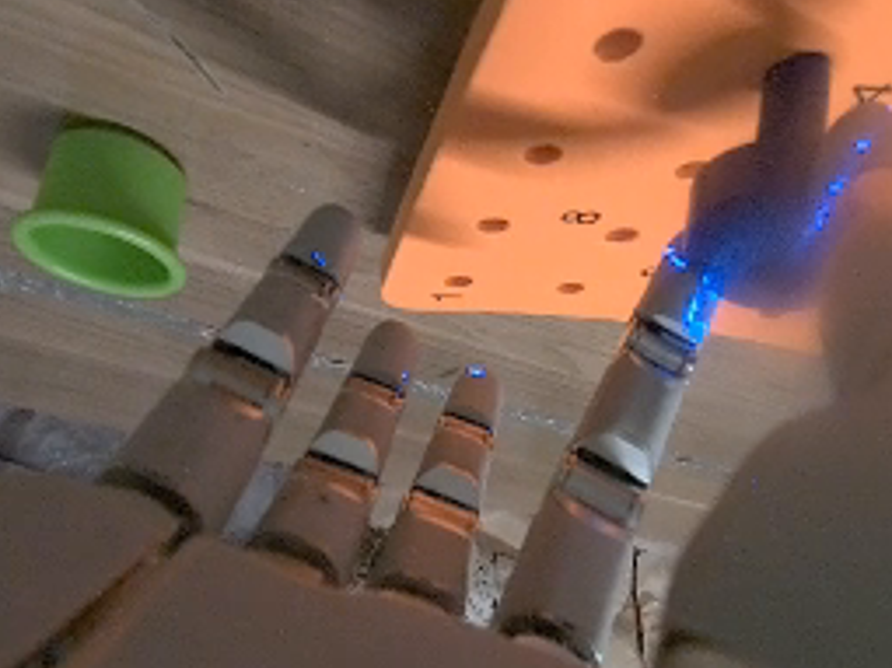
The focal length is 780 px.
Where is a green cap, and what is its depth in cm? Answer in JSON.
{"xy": [113, 204], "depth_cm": 22.6}
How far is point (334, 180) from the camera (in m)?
0.25
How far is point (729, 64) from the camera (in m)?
0.17
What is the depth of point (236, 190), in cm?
26.2
